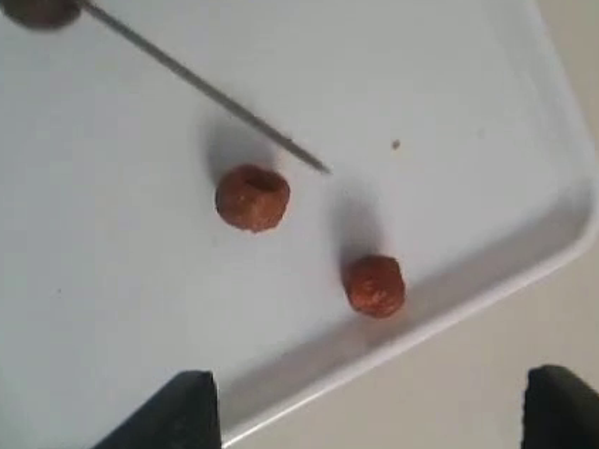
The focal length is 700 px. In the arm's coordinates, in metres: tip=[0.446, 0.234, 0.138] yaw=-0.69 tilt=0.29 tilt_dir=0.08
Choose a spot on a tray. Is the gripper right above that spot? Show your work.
Tray: pixel (81, 274)
Going straight down, the gripper lands at: (280, 247)
Offset right in the picture ≈ -0.071 m
Offset up in the picture ≈ -0.008 m
Picture right, in the arm's axes = (cos(yaw), sin(yaw)) = (cos(-0.69), sin(-0.69)) = (0.771, -0.637)
Picture up, in the arm's axes = (-sin(yaw), cos(yaw)) = (0.637, 0.771)
Move = offset right * picture right + offset up * picture up = -0.071 * (0.771, -0.637) + (-0.008) * (0.637, 0.771) = (-0.060, 0.039) m
New position = tip + move = (0.446, 0.234) + (-0.060, 0.039) = (0.386, 0.273) m
Distance to move = sqrt((-0.060)^2 + 0.039^2) = 0.072 m
Lined up (within 0.02 m)? 0.072 >= 0.02, so no
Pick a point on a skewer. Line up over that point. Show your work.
Skewer: pixel (91, 7)
Going straight down, the gripper lands at: (280, 247)
Offset right in the picture ≈ -0.064 m
Offset up in the picture ≈ 0.085 m
Picture right, in the arm's axes = (cos(yaw), sin(yaw)) = (cos(-0.69), sin(-0.69)) = (0.771, -0.637)
Picture up, in the arm's axes = (-sin(yaw), cos(yaw)) = (0.637, 0.771)
Move = offset right * picture right + offset up * picture up = -0.064 * (0.771, -0.637) + 0.085 * (0.637, 0.771) = (0.005, 0.106) m
New position = tip + move = (0.446, 0.234) + (0.005, 0.106) = (0.451, 0.340) m
Distance to move = sqrt(0.005^2 + 0.106^2) = 0.106 m
Lined up to begin with (within 0.02 m)? 0.106 >= 0.02, so no
